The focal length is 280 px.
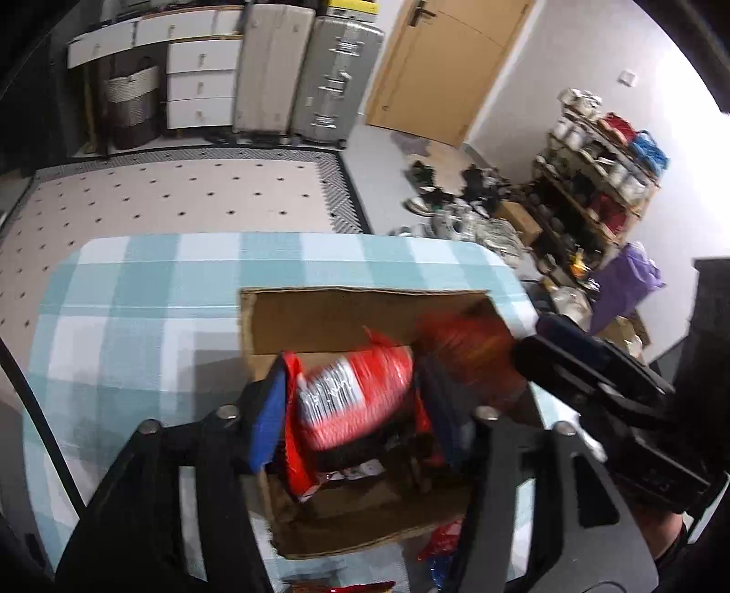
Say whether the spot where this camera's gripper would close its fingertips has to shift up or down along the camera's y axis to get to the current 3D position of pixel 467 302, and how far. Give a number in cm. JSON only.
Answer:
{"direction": "up", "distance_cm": 2.0}

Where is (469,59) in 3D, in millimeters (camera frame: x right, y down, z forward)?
(834, -1696, 1460)

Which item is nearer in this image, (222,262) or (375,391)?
(375,391)

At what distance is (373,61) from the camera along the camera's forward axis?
1.046 metres

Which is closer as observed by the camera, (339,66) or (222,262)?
(222,262)

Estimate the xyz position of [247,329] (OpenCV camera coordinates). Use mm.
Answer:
(-61, 24, 147)

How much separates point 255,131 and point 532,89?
1968 millimetres

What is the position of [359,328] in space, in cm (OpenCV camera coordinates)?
(0.1, 3.3, 21.5)

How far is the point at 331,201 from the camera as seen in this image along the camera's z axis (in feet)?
3.723

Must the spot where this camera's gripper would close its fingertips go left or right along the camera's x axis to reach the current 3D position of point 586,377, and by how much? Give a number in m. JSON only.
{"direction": "right", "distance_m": 0.096}

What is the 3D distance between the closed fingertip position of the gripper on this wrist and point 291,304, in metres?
0.065

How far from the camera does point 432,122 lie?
6.329ft

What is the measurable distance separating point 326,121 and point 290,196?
21.53 inches

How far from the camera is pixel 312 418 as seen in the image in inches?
3.61

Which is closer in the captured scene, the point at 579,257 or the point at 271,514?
the point at 271,514

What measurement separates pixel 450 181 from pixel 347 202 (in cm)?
85.0

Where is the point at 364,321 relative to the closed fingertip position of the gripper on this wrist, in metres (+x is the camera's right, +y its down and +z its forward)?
(0.005, -0.008, 0.079)

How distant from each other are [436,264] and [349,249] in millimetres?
127

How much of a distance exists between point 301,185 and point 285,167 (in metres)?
0.163

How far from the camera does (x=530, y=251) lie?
1.411 metres

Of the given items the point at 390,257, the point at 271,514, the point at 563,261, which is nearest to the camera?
the point at 271,514

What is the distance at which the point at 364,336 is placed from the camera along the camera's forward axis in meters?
0.227

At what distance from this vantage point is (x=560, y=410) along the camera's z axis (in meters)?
0.291

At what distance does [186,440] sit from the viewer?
6.2 centimetres

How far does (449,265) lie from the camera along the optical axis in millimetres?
391

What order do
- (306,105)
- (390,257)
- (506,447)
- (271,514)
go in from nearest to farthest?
(506,447)
(271,514)
(390,257)
(306,105)

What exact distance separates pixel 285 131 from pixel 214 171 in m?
0.463
